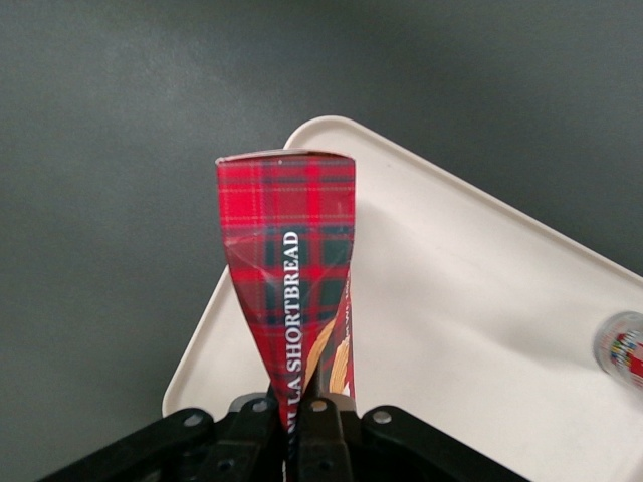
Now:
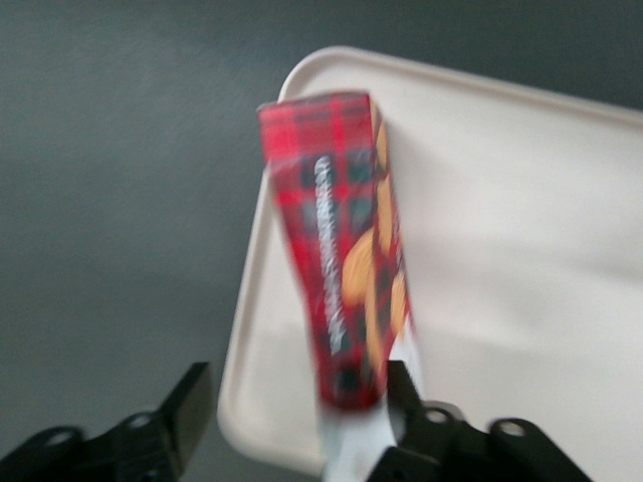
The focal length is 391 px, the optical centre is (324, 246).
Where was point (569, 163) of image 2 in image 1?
[496, 254]
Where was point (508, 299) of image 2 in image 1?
[430, 351]
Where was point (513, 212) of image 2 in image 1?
[448, 282]
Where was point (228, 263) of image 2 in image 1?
[202, 271]
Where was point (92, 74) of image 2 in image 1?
[119, 77]
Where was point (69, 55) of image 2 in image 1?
[101, 54]
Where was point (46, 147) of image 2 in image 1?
[54, 127]
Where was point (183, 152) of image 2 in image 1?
[186, 165]
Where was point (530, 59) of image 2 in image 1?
[484, 169]
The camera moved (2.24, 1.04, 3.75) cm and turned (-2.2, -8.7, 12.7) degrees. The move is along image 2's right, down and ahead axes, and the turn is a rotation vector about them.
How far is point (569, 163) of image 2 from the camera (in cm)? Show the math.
Same point in image 1: (496, 254)
Lens distortion: small
Without the rotation = (496, 254) rotated by (2.2, 8.7, -12.7) degrees = (568, 191)
Parallax in y = 191 - 163 = 28 px
Pixels from centre = 191 - 246 = -55 px
Depth = (focal length * move down - pixels from centre * move ahead) / parallax = (391 * 1.04 - (-55) * 3.75) / 28 = (406.64 - (-206.25)) / 28 = 612.89 / 28 = 21.9 cm
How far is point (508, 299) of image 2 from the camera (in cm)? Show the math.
Same point in image 1: (430, 351)
Lens distortion: small
Without the rotation = (430, 351) rotated by (2.2, 8.7, -12.7) degrees = (516, 307)
Parallax in x = 516 - 508 = 8 px, too small to triangulate
Depth by eye ≈ 23.1 cm
